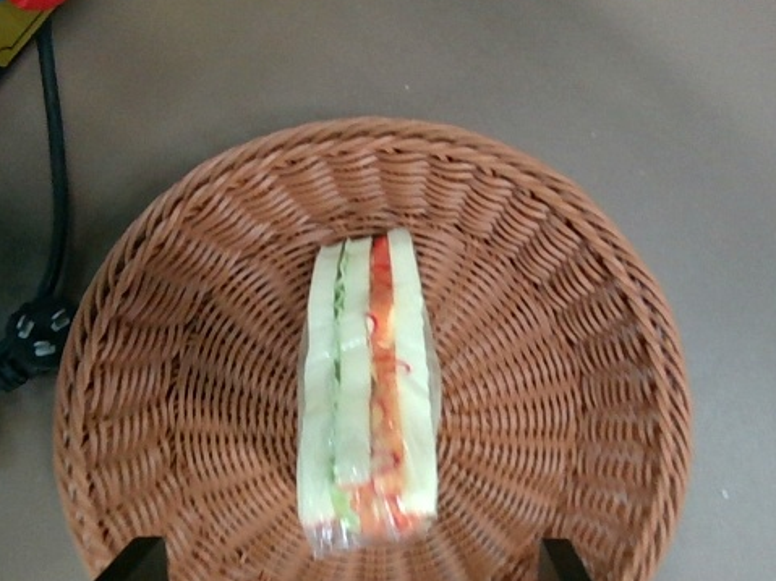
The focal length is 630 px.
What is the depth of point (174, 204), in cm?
27.7
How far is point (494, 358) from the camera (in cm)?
32.2
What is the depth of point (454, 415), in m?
0.322
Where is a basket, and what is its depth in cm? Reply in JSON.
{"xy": [564, 428], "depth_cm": 33.2}
